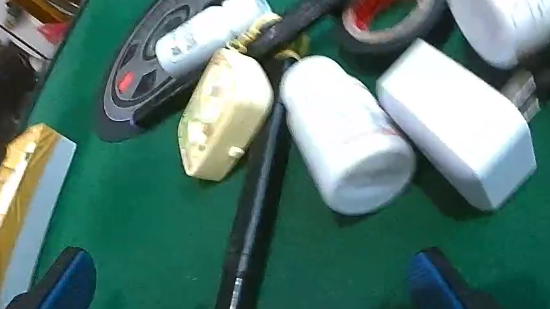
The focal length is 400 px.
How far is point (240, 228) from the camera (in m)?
0.166
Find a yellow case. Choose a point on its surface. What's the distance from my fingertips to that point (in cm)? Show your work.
Where the fingertips would meet: pixel (256, 245), depth ~ 12.9 cm
Yellow case: pixel (226, 116), depth ~ 18.4 cm
Ahead = object depth - fingertip depth = 18.4 - 12.9 = 5.5 cm
Right of the fingertips ~ -1.3 cm
Down from the fingertips ~ -4.5 cm
Distance = sqrt(ahead**2 + right**2 + down**2) = sqrt(5.5**2 + (-1.3)**2 + (-4.5)**2) = 7.2 cm
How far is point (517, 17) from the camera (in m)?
0.087
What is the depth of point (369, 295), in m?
0.132
